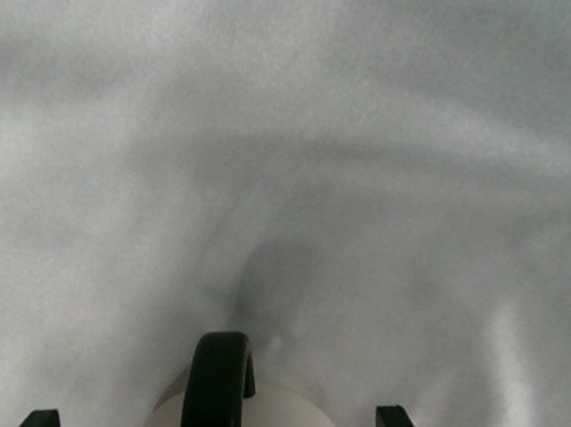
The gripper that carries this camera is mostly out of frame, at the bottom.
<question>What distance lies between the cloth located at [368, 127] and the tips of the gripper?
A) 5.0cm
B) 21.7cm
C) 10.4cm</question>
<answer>C</answer>
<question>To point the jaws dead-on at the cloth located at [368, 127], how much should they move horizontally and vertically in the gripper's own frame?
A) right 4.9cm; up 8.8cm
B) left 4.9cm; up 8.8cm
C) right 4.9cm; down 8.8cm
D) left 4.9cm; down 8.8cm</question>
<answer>A</answer>
